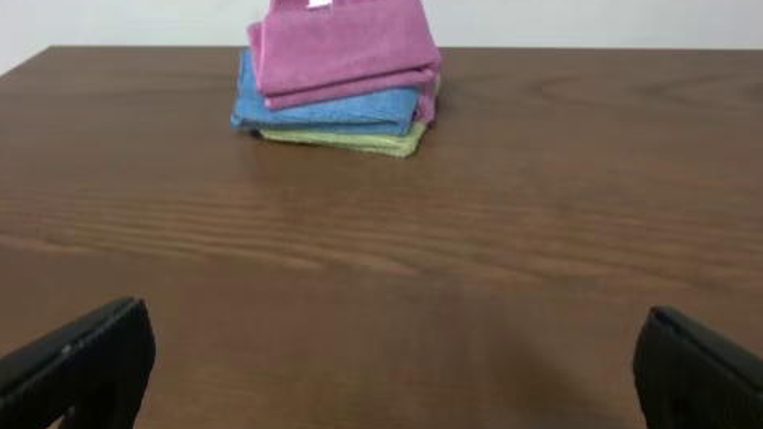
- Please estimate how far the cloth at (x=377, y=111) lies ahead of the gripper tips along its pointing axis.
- 0.308 m
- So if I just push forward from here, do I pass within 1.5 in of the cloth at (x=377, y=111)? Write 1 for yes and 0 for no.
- 0
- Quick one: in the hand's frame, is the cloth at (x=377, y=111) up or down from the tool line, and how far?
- 0.086 m down
